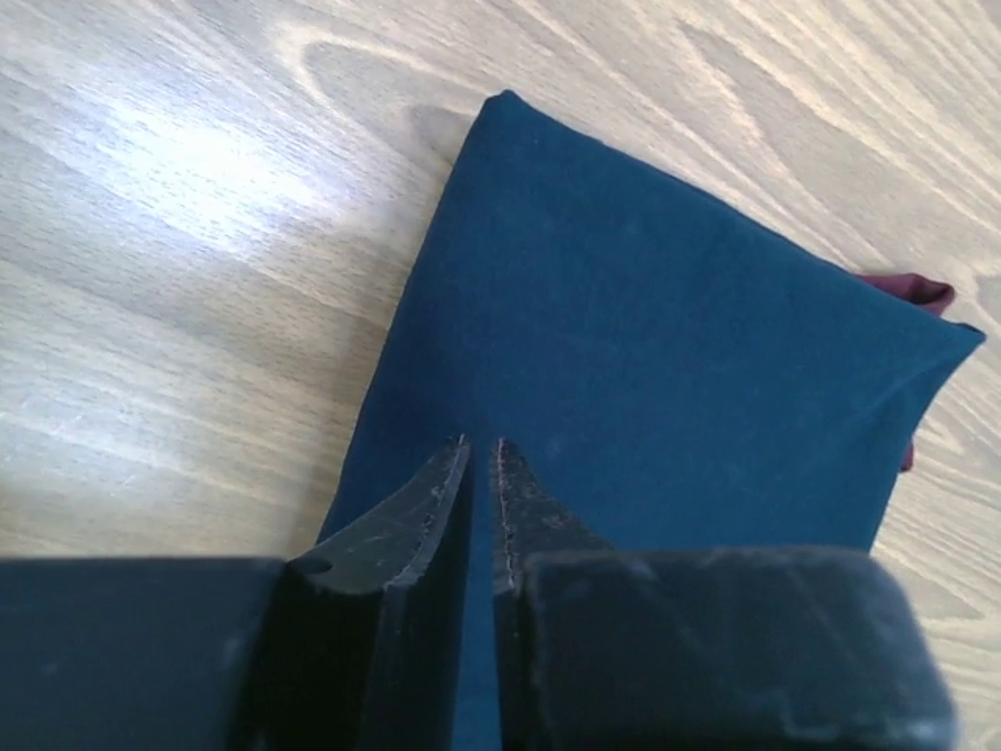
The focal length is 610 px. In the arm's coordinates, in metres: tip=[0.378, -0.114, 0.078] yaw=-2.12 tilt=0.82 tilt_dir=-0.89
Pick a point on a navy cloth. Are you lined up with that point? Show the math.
Navy cloth: pixel (704, 384)
Going straight down, the gripper lands at: (428, 411)
Gap right in the image ~ 0.106 m
Gap up in the image ~ 0.004 m
Image right, in the arm's axes = (cos(yaw), sin(yaw)) = (cos(-2.12), sin(-2.12)) = (-0.522, -0.853)
Image up, in the arm's axes = (-sin(yaw), cos(yaw)) = (0.853, -0.522)
Move = gap right * image right + gap up * image up = 0.106 * (-0.522, -0.853) + 0.004 * (0.853, -0.522) = (-0.052, -0.093) m
Goal = tip + move = (0.378, -0.114) + (-0.052, -0.093) = (0.326, -0.207) m
Length of the move = sqrt((-0.052)**2 + (-0.093)**2) = 0.107 m
Lined up (within 0.02 m)? 0.107 >= 0.02, so no
